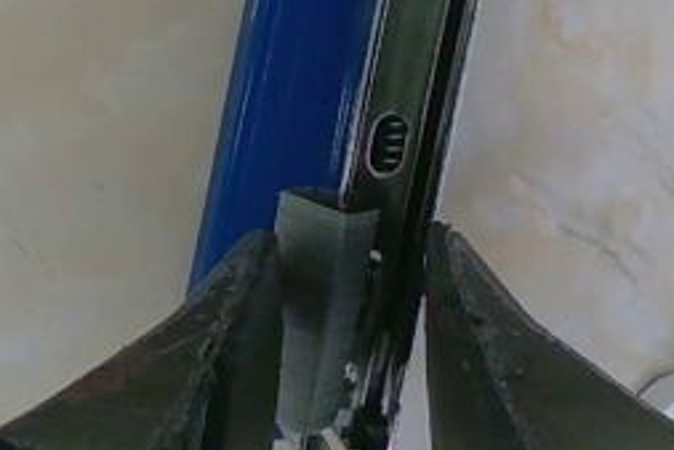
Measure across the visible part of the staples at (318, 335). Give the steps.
Actual size ~ 3.4 cm
Endpoints: (312, 438), (327, 207)
Size in the image = sqrt((327 - 312)**2 + (438 - 207)**2) = 231 px
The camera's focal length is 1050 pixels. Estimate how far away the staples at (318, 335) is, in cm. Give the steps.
Distance from the camera = focal length * actual size / size in the image = 1050 * 3.4 / 231 = 15.5 cm
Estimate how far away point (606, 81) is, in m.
0.195
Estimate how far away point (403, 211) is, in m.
0.153
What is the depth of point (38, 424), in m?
0.081
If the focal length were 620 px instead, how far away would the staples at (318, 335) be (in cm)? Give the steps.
Distance from the camera = focal length * actual size / size in the image = 620 * 3.4 / 231 = 9.1 cm
